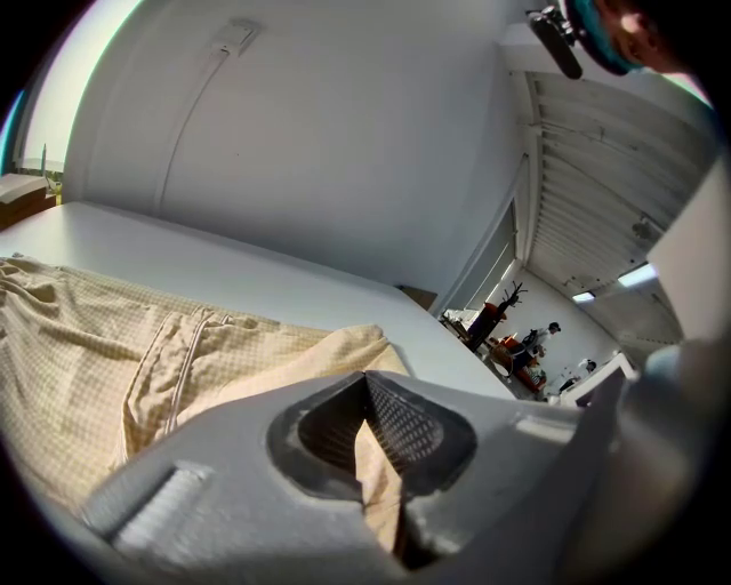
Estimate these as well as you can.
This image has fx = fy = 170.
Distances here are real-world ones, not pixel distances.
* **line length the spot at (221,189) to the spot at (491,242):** 282.7 centimeters
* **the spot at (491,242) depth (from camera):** 208.7 centimeters
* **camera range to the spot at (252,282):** 27.8 centimeters
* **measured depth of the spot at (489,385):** 34.0 centimeters
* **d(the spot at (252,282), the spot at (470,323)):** 457.8 centimeters
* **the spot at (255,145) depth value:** 33.0 centimeters
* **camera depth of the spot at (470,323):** 380.0 centimeters
